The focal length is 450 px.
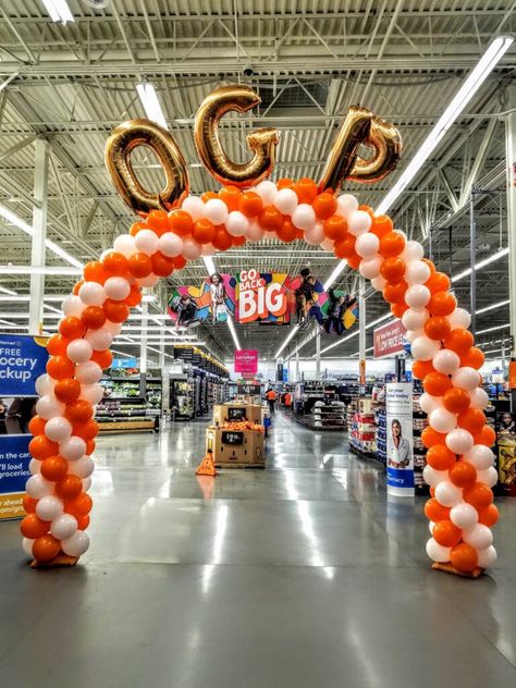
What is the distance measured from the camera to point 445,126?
6398mm

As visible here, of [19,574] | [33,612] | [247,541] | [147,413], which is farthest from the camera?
[147,413]

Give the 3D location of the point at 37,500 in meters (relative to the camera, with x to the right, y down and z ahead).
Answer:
(-1.91, 1.36, 3.88)

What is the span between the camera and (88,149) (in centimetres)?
982

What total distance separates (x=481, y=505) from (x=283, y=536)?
2.00m

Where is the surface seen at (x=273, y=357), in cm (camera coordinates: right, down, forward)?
(190, 163, 5369)

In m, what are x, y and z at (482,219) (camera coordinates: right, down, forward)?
(6.52, -3.62, 12.97)

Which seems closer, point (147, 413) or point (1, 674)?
point (1, 674)

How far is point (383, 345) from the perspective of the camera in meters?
9.29

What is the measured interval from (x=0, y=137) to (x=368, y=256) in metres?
8.99

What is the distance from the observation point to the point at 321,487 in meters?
7.27

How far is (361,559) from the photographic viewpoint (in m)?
4.12

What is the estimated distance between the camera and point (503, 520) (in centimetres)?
555

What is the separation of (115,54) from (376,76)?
423 cm

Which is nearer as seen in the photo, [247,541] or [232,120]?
[247,541]

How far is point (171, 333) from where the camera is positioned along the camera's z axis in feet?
77.6

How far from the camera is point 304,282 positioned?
1120 centimetres

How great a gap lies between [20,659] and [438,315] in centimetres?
393

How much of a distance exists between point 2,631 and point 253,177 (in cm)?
392

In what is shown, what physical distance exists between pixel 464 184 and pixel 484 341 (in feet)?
95.7

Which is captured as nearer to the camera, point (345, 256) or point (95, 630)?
point (95, 630)

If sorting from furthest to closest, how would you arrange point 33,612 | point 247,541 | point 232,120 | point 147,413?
1. point 147,413
2. point 232,120
3. point 247,541
4. point 33,612

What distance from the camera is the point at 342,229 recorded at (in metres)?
4.11
